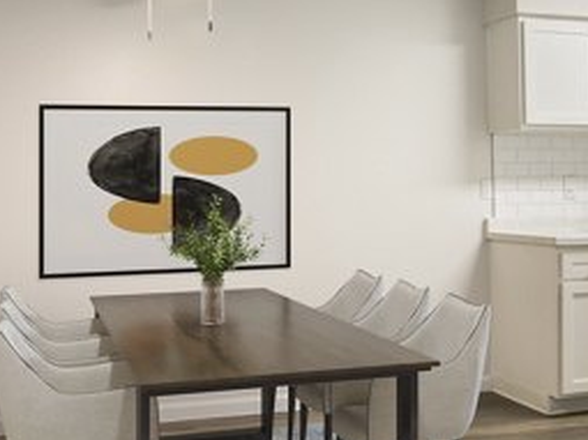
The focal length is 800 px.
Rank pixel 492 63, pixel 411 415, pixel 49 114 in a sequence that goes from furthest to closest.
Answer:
1. pixel 492 63
2. pixel 49 114
3. pixel 411 415

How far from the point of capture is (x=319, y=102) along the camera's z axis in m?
4.66

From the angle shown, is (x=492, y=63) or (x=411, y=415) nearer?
(x=411, y=415)

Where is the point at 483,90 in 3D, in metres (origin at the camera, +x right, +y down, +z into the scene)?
(1.16, -0.80, 5.02)

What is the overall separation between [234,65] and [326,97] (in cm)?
58

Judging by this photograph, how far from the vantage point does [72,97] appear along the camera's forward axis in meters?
4.20

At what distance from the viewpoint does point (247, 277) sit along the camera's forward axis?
4.53 metres

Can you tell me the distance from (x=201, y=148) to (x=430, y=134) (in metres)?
1.43

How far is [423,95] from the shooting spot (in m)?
4.88

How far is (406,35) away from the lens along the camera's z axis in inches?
190

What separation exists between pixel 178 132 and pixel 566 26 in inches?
92.8

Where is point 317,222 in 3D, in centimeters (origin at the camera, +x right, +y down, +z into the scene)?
(13, 1, 467)

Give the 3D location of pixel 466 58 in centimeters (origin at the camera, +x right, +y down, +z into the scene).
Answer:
(106, -100, 498)

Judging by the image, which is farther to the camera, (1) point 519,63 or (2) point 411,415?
(1) point 519,63

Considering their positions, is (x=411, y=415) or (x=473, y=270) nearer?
(x=411, y=415)

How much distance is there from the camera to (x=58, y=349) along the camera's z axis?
9.78ft

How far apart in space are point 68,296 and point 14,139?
0.88 m

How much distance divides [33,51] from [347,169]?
188cm

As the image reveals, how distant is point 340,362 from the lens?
2.40 meters

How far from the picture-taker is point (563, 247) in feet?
14.6

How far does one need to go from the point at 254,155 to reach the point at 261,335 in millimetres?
1873

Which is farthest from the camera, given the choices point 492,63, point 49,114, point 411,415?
point 492,63

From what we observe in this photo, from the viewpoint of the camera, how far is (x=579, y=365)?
14.8 ft
